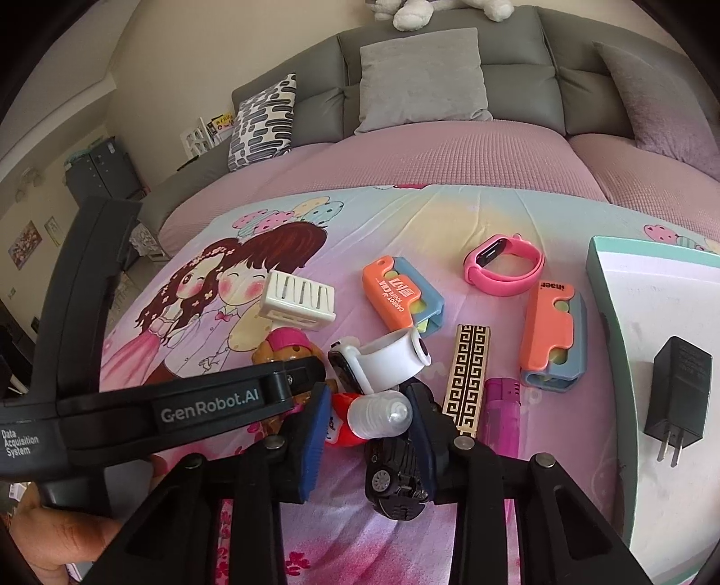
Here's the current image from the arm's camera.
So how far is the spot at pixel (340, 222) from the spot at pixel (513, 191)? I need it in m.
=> My estimate is 0.212 m.
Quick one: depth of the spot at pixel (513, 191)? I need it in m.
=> I'd say 0.269 m.
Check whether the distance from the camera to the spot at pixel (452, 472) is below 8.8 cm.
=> yes
